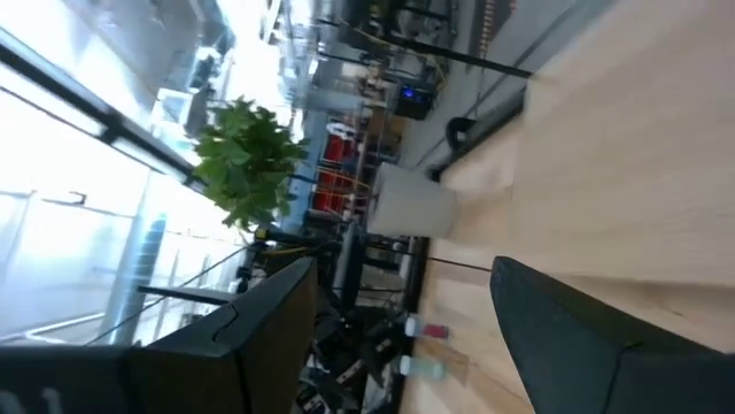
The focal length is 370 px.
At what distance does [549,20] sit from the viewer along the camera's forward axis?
84.30 inches

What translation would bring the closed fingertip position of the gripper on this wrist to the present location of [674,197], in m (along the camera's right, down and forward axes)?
(0.150, -0.025, 0.085)

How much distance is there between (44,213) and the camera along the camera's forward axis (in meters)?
2.58

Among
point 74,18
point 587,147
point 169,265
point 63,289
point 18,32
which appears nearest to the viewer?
point 587,147

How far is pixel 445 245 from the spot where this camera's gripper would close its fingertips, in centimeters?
57.3

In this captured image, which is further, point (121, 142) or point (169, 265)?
point (169, 265)

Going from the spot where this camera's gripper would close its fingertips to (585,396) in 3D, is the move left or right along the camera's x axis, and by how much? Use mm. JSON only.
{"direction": "right", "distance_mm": 28}

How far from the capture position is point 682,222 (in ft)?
0.61

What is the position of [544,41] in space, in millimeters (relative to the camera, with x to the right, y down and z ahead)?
(1011, -971, 2142)

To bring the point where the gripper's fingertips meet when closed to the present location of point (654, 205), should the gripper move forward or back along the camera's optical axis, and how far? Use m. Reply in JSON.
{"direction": "forward", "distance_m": 0.097}

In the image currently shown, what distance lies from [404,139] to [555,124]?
3831 millimetres

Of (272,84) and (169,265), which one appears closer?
(169,265)

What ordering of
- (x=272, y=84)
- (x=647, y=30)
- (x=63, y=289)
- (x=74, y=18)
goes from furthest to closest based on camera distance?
(x=272, y=84) → (x=63, y=289) → (x=74, y=18) → (x=647, y=30)

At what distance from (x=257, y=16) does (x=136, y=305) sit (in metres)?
3.66

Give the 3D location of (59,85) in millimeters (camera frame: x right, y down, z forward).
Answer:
(-1972, -783, 2328)

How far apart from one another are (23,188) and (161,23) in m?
2.01

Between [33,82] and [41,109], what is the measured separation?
0.22 meters

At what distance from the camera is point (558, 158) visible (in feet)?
1.04

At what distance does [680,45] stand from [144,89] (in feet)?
13.46

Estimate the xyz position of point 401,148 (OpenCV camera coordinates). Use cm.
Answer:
(33.7, -66.3, 408.2)

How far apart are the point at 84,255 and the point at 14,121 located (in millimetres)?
1202

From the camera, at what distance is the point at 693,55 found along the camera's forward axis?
203 mm

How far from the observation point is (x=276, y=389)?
0.244 ft

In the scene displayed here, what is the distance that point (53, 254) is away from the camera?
2716 millimetres

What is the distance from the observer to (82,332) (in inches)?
122.54

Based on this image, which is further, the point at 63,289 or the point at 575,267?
the point at 63,289

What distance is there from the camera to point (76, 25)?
8.576 ft
